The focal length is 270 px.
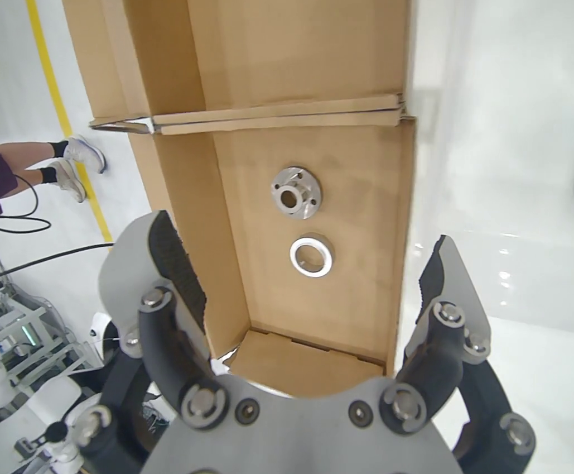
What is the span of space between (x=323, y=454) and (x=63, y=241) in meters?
2.677

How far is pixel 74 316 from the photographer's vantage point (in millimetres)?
2706

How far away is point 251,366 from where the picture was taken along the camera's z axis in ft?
1.209

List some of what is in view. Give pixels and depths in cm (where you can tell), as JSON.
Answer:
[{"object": "flange", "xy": [296, 192], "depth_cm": 25.5}, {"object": "boxed ring", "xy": [313, 257]}]

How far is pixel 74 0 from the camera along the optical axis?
1.088ft

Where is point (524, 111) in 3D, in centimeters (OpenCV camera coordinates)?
(16.8, -8.9, 16.8)

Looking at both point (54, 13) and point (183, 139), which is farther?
point (54, 13)

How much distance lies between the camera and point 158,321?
0.250 ft

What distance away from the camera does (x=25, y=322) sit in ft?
8.963

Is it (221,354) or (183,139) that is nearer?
(183,139)

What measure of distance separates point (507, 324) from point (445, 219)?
126mm

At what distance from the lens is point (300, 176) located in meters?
0.266

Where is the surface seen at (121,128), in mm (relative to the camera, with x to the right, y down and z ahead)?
(-158, -103, 252)

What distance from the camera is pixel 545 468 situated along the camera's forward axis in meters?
0.300

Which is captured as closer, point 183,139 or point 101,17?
point 183,139

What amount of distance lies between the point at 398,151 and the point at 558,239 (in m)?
0.147

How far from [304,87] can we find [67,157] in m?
1.955

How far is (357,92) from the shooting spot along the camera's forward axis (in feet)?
0.696
